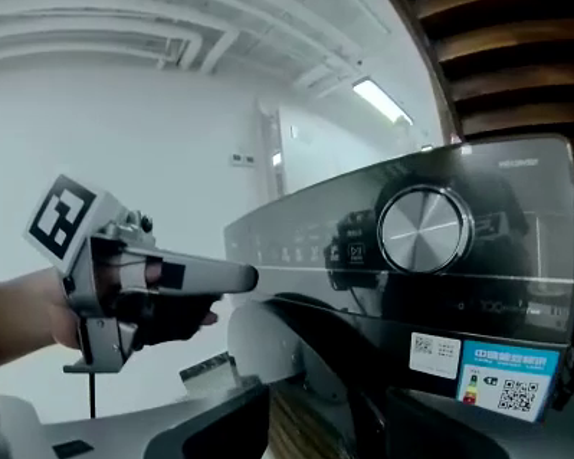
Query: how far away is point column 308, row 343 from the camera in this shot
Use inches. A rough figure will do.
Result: 8 inches
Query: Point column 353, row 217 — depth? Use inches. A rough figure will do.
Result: 7 inches
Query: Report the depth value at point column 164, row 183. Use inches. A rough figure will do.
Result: 56 inches
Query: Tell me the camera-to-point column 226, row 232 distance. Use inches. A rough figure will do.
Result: 21 inches
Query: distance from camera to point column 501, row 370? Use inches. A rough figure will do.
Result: 3 inches
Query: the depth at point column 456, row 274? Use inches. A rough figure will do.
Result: 5 inches
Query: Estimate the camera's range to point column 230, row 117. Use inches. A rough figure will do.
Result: 68 inches
